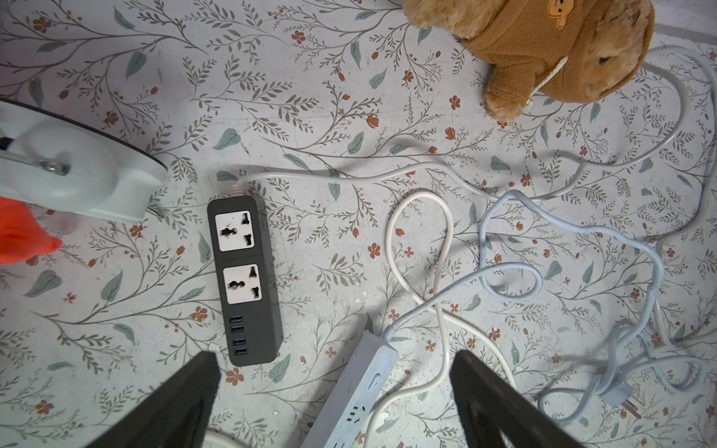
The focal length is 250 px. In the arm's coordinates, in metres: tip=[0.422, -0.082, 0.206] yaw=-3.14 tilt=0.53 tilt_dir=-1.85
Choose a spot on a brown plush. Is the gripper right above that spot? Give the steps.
Brown plush: at (543, 50)
Going straight down, the gripper lands at: (314, 275)
Gap right in the picture: about 0.248 m
Gap up in the picture: about 0.233 m
Picture right, in the arm's axes = (cos(yaw), sin(yaw)) = (cos(-3.14), sin(-3.14)) = (-1.000, -0.002)
Picture up, in the arm's axes = (-sin(yaw), cos(yaw)) = (0.002, -1.000)
Move = gap right * picture right + gap up * picture up = 0.248 * (-1.000, -0.002) + 0.233 * (0.002, -1.000) = (-0.248, -0.233) m
Goal = tip + move = (0.422, -0.082) + (-0.248, -0.233) = (0.174, -0.315) m
Distance to move = sqrt((-0.248)^2 + (-0.233)^2) = 0.340 m
Lined up (within 0.02 m)? 0.340 >= 0.02, so no
